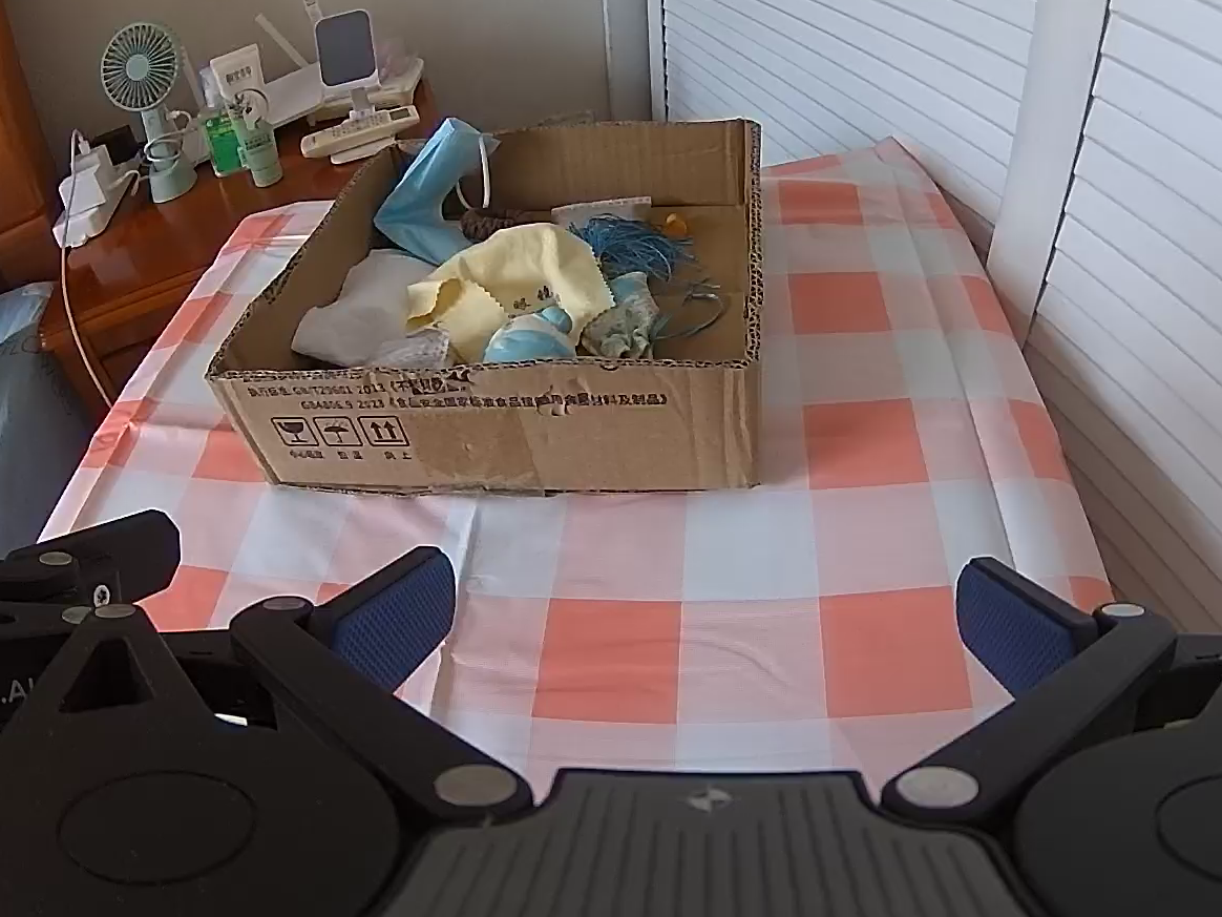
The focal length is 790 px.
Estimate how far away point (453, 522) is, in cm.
33.6
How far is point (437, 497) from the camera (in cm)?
34.6
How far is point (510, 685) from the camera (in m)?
0.278
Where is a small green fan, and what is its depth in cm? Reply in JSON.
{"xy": [143, 58], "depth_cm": 63.0}
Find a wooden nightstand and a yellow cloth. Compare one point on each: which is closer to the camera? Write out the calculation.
Wooden nightstand: pixel (137, 271), depth ≈ 60.9 cm
Yellow cloth: pixel (533, 267), depth ≈ 41.1 cm
Comparison: 41.1 < 60.9
Answer: yellow cloth
